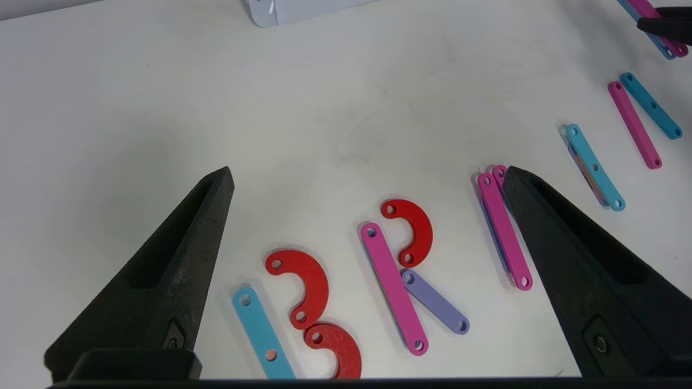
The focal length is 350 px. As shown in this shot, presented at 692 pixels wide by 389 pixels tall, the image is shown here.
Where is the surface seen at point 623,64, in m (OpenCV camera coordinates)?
(0.392, -0.178, 0.482)

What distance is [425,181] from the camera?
0.368 m

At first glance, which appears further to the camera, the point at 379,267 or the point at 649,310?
the point at 379,267

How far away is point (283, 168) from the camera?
33.3 centimetres

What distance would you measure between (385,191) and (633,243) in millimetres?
325

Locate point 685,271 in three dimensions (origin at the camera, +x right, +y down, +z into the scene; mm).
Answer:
(429, 100, 433)

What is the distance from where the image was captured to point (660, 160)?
1.483 ft

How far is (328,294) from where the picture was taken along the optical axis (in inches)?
12.58

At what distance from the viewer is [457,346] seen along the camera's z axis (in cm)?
34.1

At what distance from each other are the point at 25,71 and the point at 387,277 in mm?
364

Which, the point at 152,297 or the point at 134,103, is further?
the point at 134,103

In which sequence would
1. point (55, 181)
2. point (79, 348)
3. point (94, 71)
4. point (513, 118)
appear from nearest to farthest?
point (79, 348) < point (55, 181) < point (94, 71) < point (513, 118)

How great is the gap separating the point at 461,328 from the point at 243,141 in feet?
0.924

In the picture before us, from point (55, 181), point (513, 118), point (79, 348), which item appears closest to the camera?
point (79, 348)

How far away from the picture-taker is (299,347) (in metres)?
0.304

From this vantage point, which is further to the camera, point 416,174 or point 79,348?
point 416,174

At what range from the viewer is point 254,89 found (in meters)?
0.343

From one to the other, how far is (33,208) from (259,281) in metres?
0.189

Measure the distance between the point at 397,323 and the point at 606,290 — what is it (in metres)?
0.274

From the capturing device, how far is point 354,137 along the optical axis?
35.8 centimetres

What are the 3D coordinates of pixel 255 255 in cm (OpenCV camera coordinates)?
(-7.7, 5.7, 31.0)

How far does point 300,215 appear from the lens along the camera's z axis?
12.88 inches

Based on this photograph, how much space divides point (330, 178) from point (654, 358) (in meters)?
0.290
